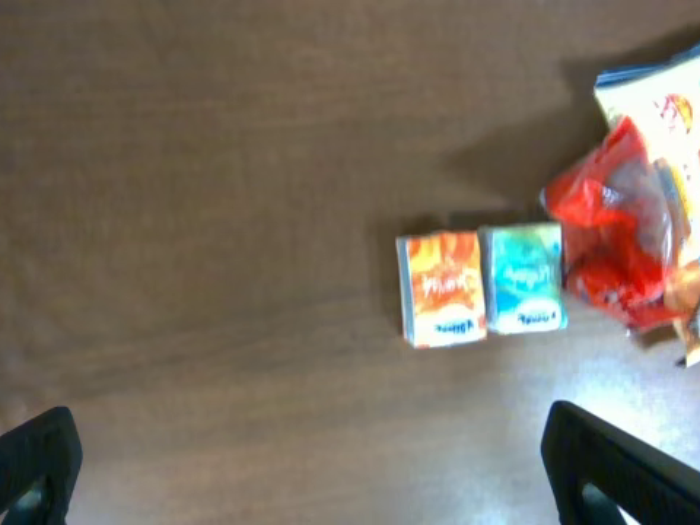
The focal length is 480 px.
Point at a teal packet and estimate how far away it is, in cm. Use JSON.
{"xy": [522, 276], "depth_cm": 32.7}
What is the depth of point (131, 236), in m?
0.330
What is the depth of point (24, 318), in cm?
32.4
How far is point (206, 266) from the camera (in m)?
0.336
